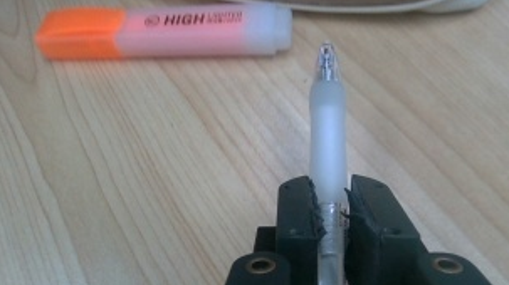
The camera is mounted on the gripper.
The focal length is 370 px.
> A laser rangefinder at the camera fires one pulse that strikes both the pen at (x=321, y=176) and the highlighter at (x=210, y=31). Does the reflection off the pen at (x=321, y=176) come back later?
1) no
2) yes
1) no
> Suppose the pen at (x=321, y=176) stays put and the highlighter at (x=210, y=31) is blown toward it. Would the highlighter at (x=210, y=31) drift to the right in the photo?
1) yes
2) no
1) yes
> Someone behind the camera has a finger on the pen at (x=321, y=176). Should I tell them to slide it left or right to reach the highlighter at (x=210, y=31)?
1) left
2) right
1) left
